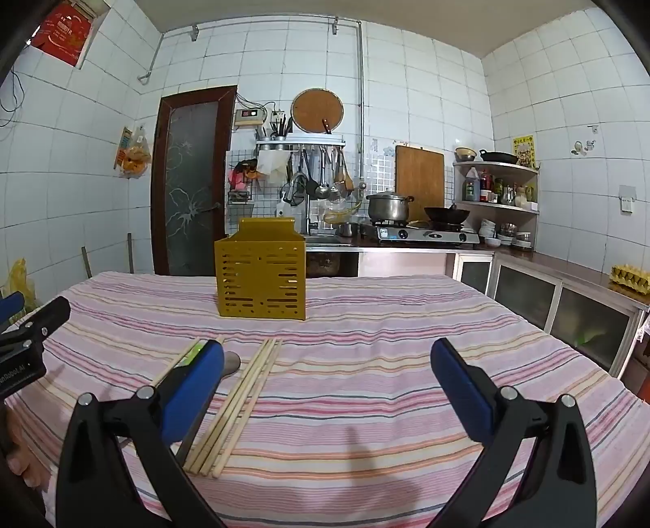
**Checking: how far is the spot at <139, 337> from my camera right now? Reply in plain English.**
The spot at <139, 337> sits about 0.29 m away.

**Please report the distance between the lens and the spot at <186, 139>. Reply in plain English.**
It's roughly 1.46 m from the lens.

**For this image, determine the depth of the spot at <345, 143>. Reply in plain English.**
Around 1.57 m.

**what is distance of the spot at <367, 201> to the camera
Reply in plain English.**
About 1.68 m.

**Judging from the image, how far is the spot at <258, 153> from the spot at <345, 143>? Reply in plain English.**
~0.59 m

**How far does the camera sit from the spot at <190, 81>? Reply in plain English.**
1.32 m.

